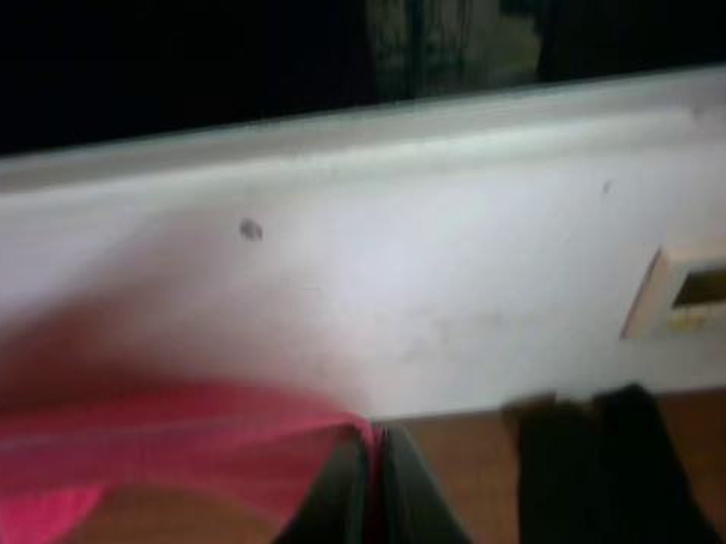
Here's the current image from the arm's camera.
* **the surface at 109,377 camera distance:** 52.5 cm
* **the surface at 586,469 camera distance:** 52.3 cm
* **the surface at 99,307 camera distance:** 44.2 cm
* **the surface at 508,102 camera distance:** 35.4 cm
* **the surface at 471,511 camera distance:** 53.2 cm
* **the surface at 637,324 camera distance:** 47.8 cm
